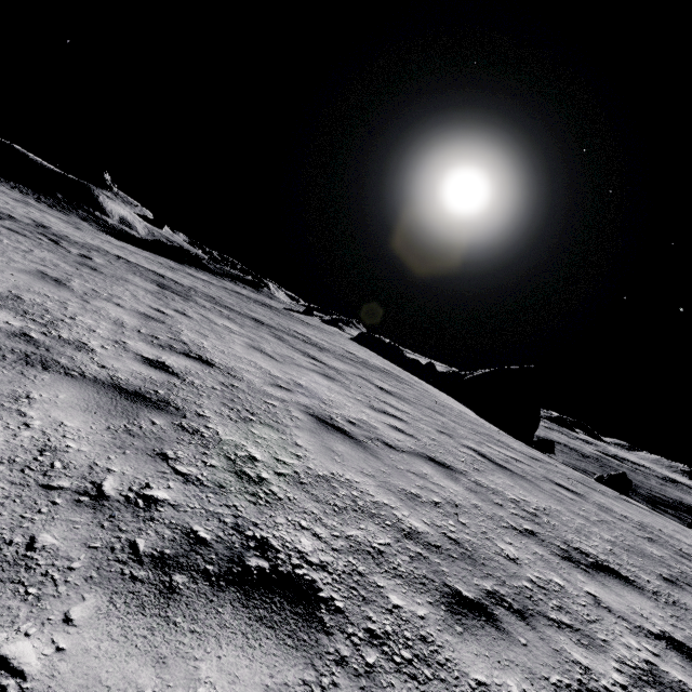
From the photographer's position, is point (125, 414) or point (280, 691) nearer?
point (280, 691)

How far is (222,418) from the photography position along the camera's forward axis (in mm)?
3484

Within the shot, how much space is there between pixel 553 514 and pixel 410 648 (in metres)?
4.51

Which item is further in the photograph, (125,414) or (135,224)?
(135,224)

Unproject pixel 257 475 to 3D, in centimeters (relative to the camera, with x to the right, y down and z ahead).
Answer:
(-69, 102, 272)

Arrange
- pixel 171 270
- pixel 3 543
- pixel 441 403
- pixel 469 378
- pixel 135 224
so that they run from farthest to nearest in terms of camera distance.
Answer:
pixel 135 224
pixel 469 378
pixel 171 270
pixel 441 403
pixel 3 543

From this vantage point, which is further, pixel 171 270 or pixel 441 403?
pixel 171 270

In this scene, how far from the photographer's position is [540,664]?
6.61 feet

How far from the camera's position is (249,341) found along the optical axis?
9.08 m

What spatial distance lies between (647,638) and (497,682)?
2086 mm

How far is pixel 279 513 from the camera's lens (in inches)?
93.0

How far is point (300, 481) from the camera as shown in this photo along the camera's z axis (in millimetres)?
2912

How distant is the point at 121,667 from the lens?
1.16m

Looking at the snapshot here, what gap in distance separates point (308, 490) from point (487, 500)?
287 centimetres

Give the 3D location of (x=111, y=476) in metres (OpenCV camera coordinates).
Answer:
(-1.36, 0.76, 2.02)

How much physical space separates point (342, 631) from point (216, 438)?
1.85 meters

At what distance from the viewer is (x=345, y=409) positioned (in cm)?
620

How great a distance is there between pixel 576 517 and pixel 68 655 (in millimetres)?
6585

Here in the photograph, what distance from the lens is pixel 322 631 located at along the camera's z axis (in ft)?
5.28

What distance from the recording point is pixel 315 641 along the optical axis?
1.55 meters

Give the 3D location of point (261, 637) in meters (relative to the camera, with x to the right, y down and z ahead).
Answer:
(-0.36, 1.23, 1.46)

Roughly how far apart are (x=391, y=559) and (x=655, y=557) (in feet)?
17.7

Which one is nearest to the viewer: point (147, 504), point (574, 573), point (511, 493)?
point (147, 504)
